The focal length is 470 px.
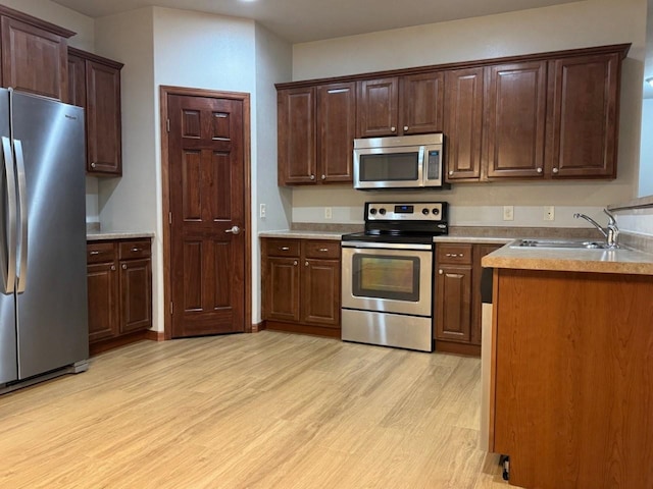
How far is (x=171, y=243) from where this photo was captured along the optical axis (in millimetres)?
3912

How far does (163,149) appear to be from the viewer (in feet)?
12.7

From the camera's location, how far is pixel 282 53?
14.9ft

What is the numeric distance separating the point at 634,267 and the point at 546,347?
425 mm

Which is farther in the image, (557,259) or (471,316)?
(471,316)

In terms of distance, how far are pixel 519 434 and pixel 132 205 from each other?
3398 mm

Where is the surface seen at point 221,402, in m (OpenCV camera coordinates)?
(-0.59, 0.90, 2.66)

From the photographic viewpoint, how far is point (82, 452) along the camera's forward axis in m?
2.10

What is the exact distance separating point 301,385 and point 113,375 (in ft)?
4.13

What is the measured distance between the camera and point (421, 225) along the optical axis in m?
4.08

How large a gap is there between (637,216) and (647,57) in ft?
12.1

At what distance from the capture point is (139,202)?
13.0ft

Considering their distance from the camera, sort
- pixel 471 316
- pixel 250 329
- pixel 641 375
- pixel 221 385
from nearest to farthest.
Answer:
pixel 641 375
pixel 221 385
pixel 471 316
pixel 250 329

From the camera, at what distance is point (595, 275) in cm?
171

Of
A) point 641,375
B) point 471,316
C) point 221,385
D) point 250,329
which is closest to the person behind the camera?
point 641,375

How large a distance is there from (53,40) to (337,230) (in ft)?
8.84

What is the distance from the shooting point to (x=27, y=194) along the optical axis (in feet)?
8.94

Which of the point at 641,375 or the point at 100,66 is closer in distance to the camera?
the point at 641,375

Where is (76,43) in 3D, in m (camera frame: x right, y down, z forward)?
(-2.09, -1.68, 3.92)

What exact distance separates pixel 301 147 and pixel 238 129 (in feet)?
2.00

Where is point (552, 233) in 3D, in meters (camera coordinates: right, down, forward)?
(1.79, -0.08, 3.74)

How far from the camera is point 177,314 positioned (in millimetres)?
3965
